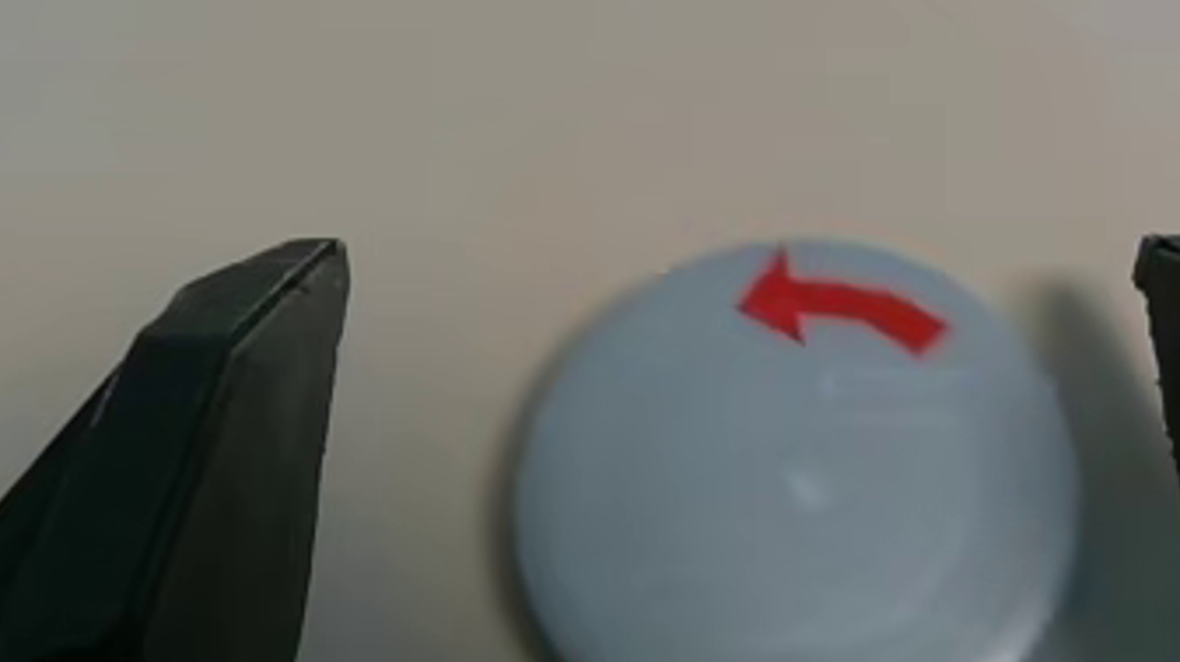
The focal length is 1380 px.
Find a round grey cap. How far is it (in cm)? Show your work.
Position in the image: (796, 506)
Edge pixels: (513, 530), (1076, 497)
Apparent size = √((1076 − 513)² + (530 − 497)²) = 564 px
Real size ≈ 5.2 cm
Distance = focal length × real size / apparent size = 1380 × 5.2 / 564 = 12.7 cm
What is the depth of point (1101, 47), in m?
0.148
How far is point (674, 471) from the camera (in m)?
0.128
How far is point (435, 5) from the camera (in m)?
0.166
